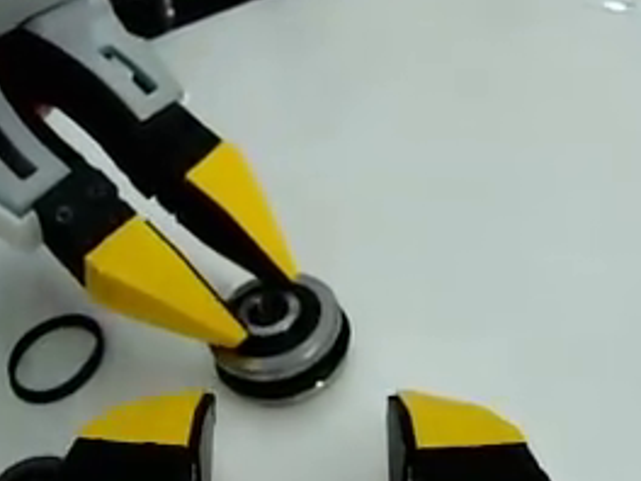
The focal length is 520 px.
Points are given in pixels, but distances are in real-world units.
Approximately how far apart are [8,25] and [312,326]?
0.139 metres

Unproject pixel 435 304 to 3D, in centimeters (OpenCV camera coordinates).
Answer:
(3.9, 2.3, 17.1)

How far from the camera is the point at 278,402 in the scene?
0.501 ft

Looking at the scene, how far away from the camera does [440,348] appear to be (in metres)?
0.156

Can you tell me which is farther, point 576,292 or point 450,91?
point 450,91

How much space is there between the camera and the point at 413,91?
0.308 m

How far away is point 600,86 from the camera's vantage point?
0.265 metres

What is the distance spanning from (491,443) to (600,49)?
0.327 m

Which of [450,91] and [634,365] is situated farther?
[450,91]

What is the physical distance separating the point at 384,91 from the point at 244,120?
0.093 meters

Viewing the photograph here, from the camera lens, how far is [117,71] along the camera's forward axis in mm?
155

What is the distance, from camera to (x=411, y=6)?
1.552 feet

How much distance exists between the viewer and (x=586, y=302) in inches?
6.10

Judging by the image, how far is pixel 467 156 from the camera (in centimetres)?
23.7

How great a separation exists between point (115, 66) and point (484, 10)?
37.4cm

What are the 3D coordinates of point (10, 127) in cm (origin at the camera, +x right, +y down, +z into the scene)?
(-9.3, -3.0, 13.1)

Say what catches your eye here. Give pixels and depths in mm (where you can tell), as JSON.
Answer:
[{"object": "rubber ring", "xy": [57, 358]}, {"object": "metal wheel", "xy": [285, 336], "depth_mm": 147}]

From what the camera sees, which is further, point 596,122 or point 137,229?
point 596,122
